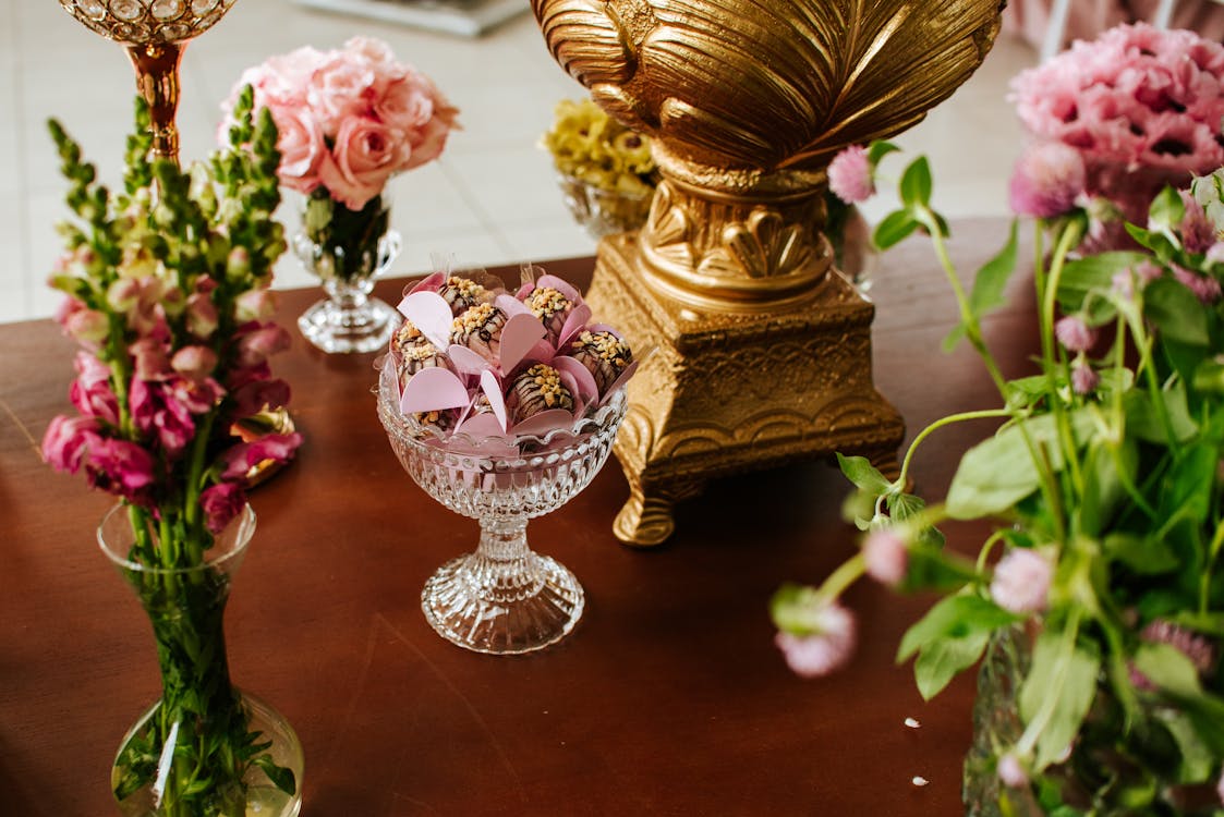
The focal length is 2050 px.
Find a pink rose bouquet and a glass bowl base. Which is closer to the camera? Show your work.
Pink rose bouquet: at (348, 137), depth ≈ 124.7 cm
Glass bowl base: at (501, 606), depth ≈ 109.4 cm
Compare the depths: 109.4 < 124.7
Closer to the camera: glass bowl base
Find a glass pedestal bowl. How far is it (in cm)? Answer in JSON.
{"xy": [504, 508], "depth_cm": 104.3}
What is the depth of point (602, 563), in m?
1.147
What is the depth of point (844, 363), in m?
1.189
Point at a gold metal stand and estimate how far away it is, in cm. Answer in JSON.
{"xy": [736, 388], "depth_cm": 117.1}
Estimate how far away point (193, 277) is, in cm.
83.7
